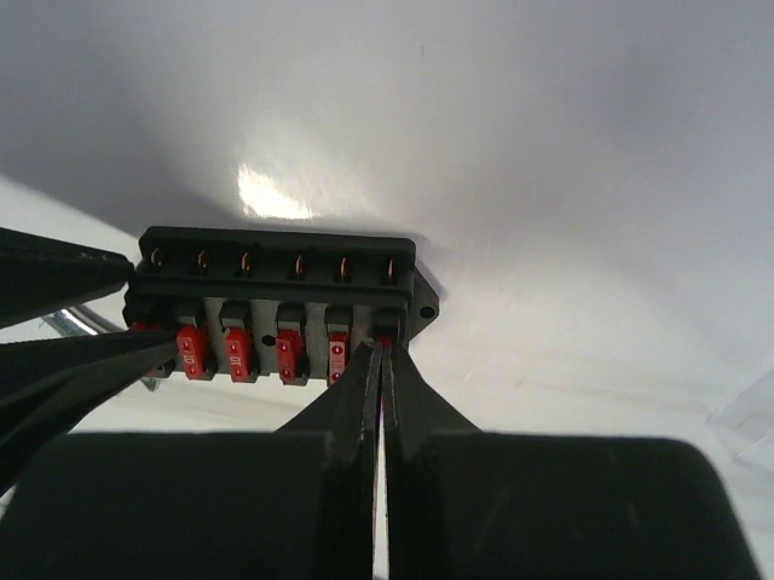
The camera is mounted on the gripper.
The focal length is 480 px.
Question: Which way should I jog the tool to line it up with the tiny red fuse at (237, 338), left or right?
Answer: left

